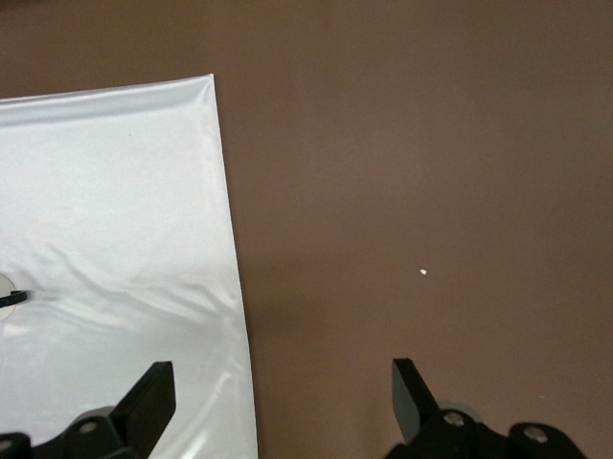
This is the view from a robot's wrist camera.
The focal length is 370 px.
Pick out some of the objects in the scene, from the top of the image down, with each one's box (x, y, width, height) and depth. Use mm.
white fabric sheet: [0, 76, 257, 383], 616 mm
white round object: [0, 274, 16, 47], 614 mm

